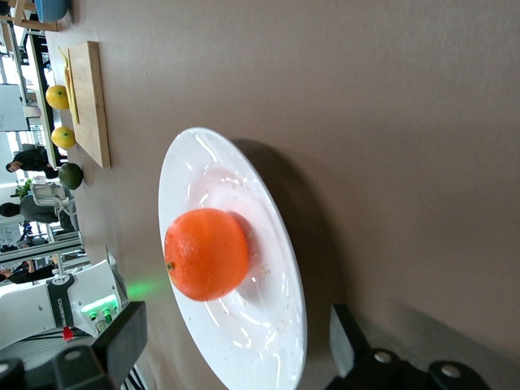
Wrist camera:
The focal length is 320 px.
Prompt: How far forward, along the gripper's axis, is the orange at (206, 259) from the tips of the jaws?
[a] 2.1 cm
[b] 6.6 cm
[c] 3.7 cm
[d] 11.6 cm
Response: b

Prompt: Are you pointing at the plate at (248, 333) closely enough that the miss is under 4 cm?
[a] No
[b] Yes
Response: a

Prompt: Does the end effector need a leftward or rightward shift to align with the orange at (206, 259)?
[a] right
[b] left
Response: b

